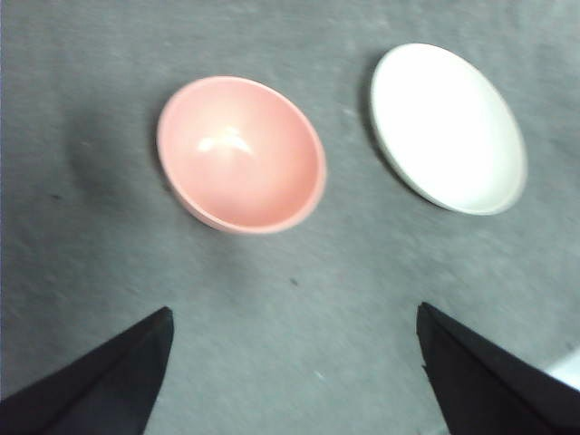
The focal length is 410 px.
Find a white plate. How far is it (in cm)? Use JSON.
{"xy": [446, 127], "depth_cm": 47.0}
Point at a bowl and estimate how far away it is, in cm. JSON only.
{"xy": [242, 159], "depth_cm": 34.4}
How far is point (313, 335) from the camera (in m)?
0.33
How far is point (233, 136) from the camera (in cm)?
34.1
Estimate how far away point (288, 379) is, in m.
0.31
